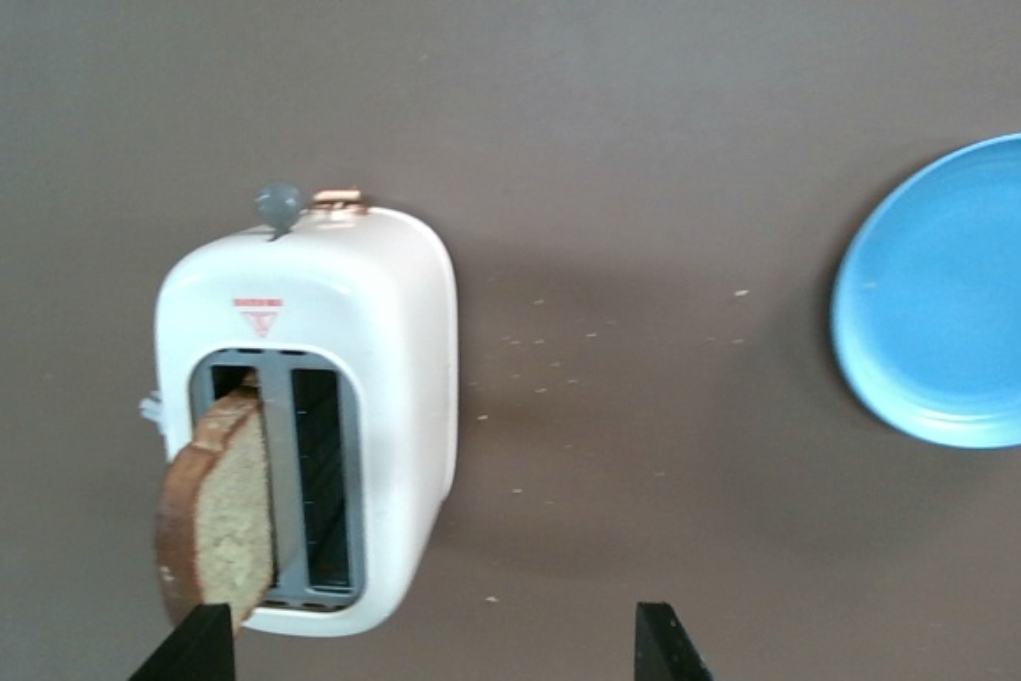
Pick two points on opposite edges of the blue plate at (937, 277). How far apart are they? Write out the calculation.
True size ≈ 18.1 cm
Edge pixels: (934, 162), (934, 442)
Size in pixels = 442 - 162 = 280 px
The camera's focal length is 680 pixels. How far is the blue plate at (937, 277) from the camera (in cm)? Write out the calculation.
Distance from the camera = focal length · true size / size in pixels = 680 · 18.1 / 280 = 44.0 cm
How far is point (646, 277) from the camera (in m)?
0.46
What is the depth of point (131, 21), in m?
0.45
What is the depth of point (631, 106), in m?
0.43
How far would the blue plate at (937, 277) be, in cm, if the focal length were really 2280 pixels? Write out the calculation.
Distance from the camera = focal length · true size / size in pixels = 2280 · 18.1 / 280 = 147.4 cm
